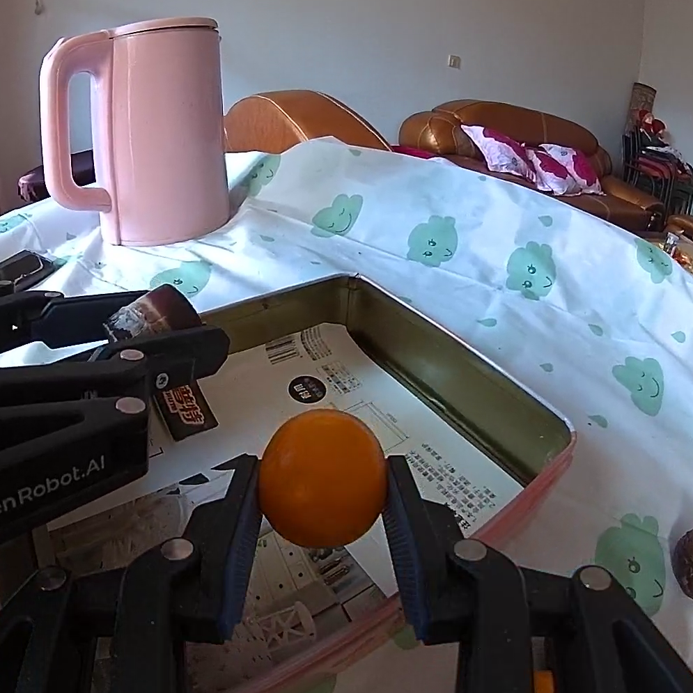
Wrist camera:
<question>If a reach ended at the orange @ (322, 467) instead of the pink kettle, which way must the arm go to fix it, right or left?</question>
<answer>left</answer>
<question>Would the pink kettle be in the half of this photo touching the neighbouring image if the neighbour went on the right?</question>
<answer>no</answer>
<question>Trimming the image from the top edge downward, which of the orange @ (322, 467) or the pink kettle stays visible longer?</question>
<answer>the orange</answer>
<question>If the true camera distance of the pink kettle were mistakenly recorded as the distance of the orange @ (322, 467), would the recorded value for the orange @ (322, 467) be too high or too low?</question>
<answer>too high</answer>
<question>If the robot collected items in top-down order as shown in the photo, which of the orange @ (322, 467) or the pink kettle would be collected later?</question>
<answer>the orange</answer>
